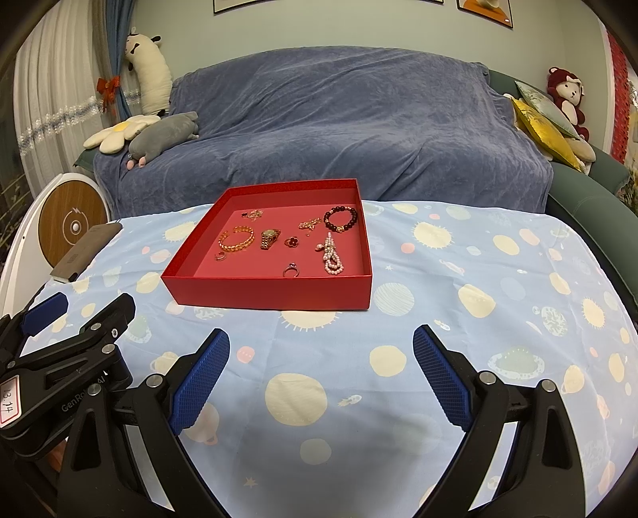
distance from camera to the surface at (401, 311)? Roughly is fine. Roughly 25 centimetres.
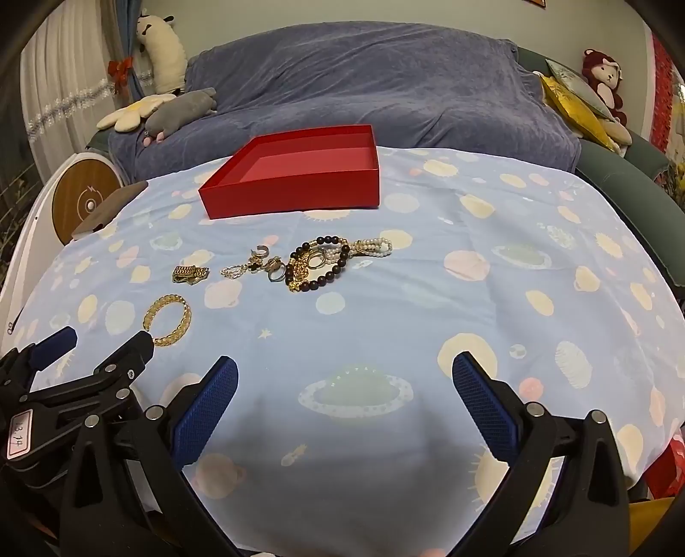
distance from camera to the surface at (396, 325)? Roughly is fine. Roughly 20 centimetres.
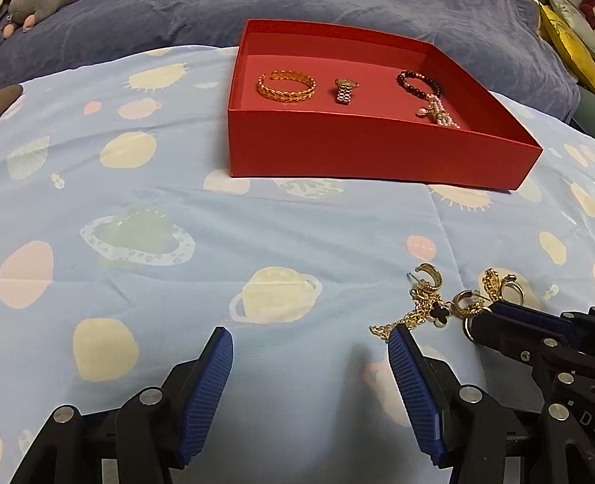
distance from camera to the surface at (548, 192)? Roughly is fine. Roughly 25 centimetres.
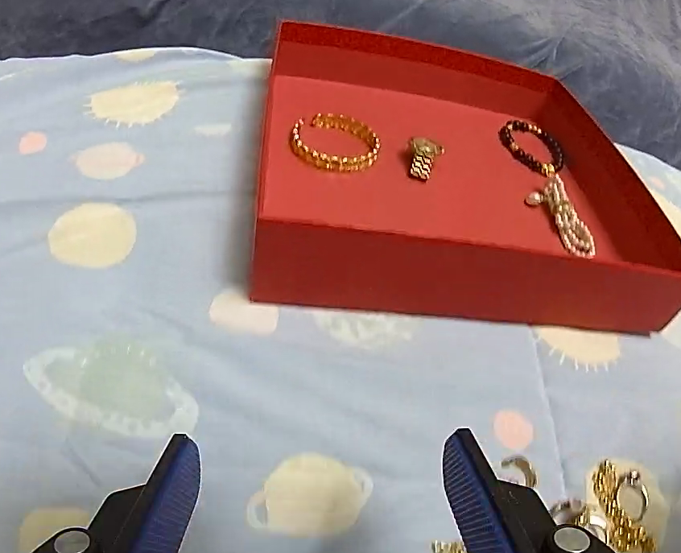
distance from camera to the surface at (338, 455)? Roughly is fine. Roughly 17 centimetres.
